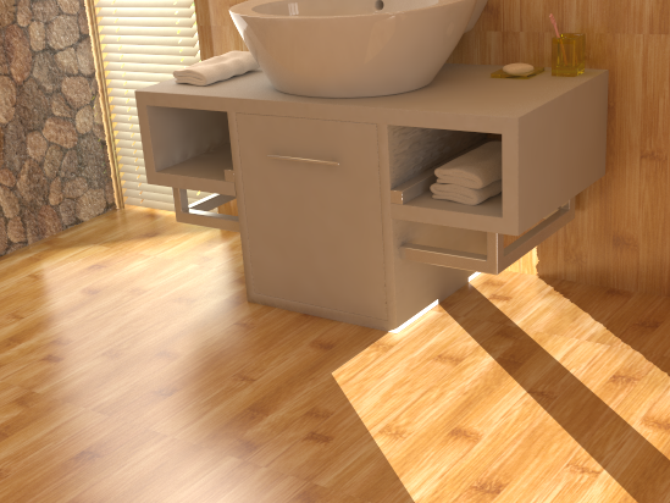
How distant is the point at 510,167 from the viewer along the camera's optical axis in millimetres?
2398

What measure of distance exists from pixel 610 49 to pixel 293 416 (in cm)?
119

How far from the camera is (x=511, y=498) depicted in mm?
2007

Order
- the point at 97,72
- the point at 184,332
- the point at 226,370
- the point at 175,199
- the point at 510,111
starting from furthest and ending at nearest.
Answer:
the point at 97,72 > the point at 175,199 > the point at 184,332 > the point at 226,370 > the point at 510,111

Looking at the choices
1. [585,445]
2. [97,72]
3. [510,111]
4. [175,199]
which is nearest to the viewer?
[585,445]

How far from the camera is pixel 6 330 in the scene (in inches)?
115

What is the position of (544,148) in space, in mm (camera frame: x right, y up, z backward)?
(468, 229, -2487)

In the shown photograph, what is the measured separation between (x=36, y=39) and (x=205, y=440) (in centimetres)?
174

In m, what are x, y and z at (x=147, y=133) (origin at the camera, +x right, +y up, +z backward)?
(-0.52, 0.33, -3.00)

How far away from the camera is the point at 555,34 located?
2.78 metres

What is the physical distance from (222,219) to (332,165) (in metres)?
0.45

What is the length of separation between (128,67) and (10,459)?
1.76m

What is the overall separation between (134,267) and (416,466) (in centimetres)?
146

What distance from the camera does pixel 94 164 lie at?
147 inches

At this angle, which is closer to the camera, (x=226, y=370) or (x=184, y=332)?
(x=226, y=370)

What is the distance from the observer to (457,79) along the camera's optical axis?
2758 mm

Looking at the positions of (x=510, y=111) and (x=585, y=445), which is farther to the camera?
(x=510, y=111)

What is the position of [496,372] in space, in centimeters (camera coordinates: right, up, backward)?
(37, -28, -249)

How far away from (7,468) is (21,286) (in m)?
1.10

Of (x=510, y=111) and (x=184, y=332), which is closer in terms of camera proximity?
(x=510, y=111)

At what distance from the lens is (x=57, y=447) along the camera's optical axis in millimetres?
2283

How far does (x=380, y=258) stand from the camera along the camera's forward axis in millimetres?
2678

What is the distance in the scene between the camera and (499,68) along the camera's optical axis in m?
2.84
